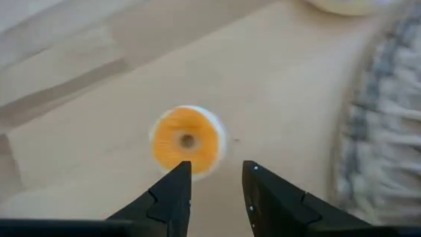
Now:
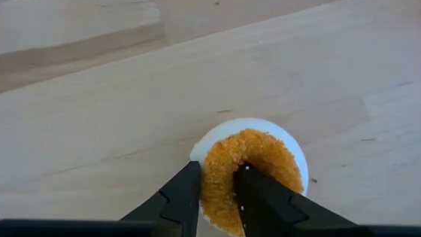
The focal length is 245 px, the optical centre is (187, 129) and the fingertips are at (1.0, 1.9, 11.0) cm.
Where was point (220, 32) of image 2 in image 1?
[162, 55]
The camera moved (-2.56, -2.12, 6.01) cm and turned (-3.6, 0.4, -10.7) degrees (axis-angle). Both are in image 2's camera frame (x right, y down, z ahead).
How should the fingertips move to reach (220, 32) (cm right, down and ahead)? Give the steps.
Same point in image 1: (162, 55)
Lens distortion: small
Corrected for the turn = (162, 55) rotated by (3.6, -0.4, 10.7) degrees = (176, 34)
Shift in x = 176 - 220 = -44 px
Pixels from centre = 176 - 187 = -11 px
Depth = (focal length * move right - pixels from centre * move ahead) / shift = (245 * (-2.56) - (-11) * 6.01) / (-44) = (-627.2 - (-66.11)) / (-44) = -561.09 / (-44) = 12.8 cm
Right of the camera = (x - centre x) * depth / focal length = (220 - 187) * 12.8 / 245 = 1.7 cm
Down from the camera = (y - centre y) * depth / focal length = (32 - 129) * 12.8 / 245 = -5.1 cm
From the fingertips = (right, down, depth) - fingertips = (1.7, -5.1, 12.8) - (1.0, 1.9, 11.0) = (0.7, -7.0, 1.8) cm
Between the fingers? no
